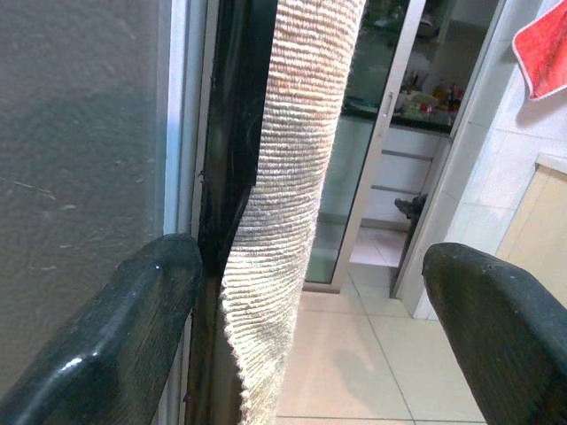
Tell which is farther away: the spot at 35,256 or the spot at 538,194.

spot at 538,194

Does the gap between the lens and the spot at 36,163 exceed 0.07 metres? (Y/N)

Y.

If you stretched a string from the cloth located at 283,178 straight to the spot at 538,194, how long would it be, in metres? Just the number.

1.260

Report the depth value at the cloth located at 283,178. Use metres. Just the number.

0.088

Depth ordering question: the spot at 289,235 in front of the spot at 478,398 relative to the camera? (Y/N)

N.

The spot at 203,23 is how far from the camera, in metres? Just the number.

0.080

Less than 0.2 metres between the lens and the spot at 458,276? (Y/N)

Y.

